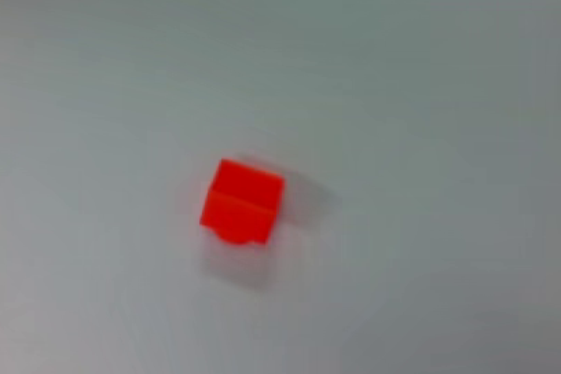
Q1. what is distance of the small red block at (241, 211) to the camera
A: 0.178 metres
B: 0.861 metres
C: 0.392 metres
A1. A: 0.178 metres

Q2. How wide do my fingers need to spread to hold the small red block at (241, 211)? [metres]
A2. 0.016 metres

